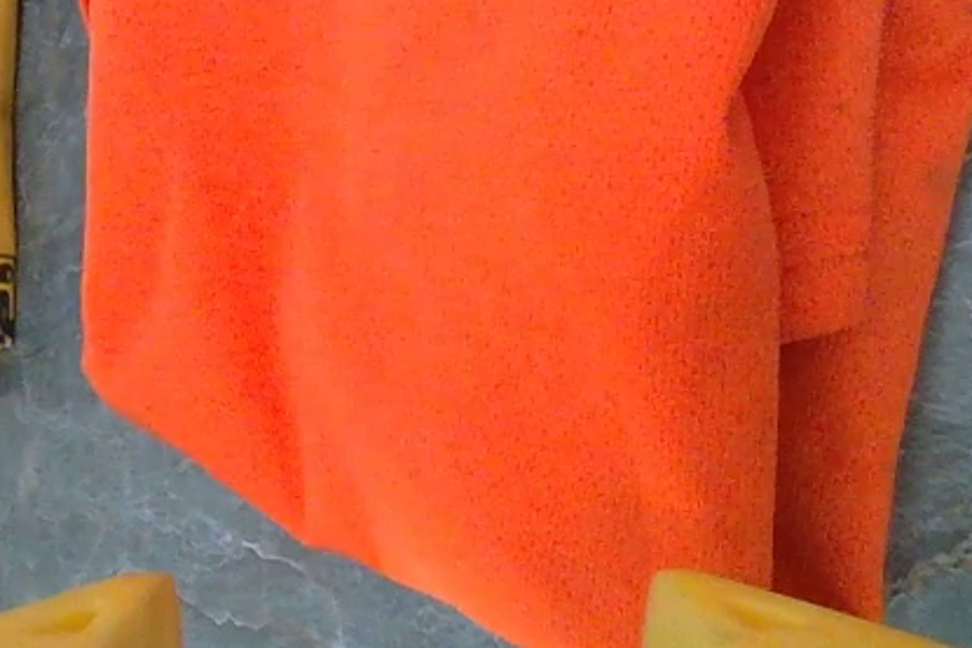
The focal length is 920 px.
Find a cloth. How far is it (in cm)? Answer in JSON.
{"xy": [542, 61], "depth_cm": 12.8}
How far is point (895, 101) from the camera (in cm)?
12.9
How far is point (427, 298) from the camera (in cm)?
15.2
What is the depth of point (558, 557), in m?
0.131
